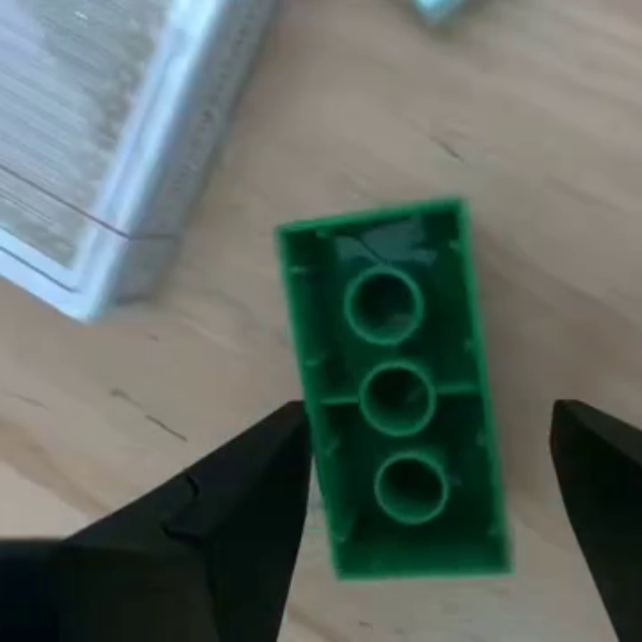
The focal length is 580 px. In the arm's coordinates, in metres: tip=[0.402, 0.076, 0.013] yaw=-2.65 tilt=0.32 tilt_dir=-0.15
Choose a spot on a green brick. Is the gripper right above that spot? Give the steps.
Green brick: at (378, 277)
Spot straight below the gripper: (430, 421)
Gap right in the image ≈ -0.008 m
Gap up in the image ≈ 0.027 m
Image right, in the arm's axes = (cos(yaw), sin(yaw)) = (cos(-2.65), sin(-2.65)) = (-0.882, -0.472)
Image up, in the arm's axes = (-sin(yaw), cos(yaw)) = (0.472, -0.882)
Move = gap right · image right + gap up · image up = -0.008 · (-0.882, -0.472) + 0.027 · (0.472, -0.882) = (0.020, -0.020) m
Goal = tip + move = (0.402, 0.076) + (0.020, -0.020) = (0.422, 0.056) m
Length of the move = √(0.020² + (-0.020)²) = 0.028 m
Lined up (within 0.02 m)? 0.028 ≥ 0.02, so no
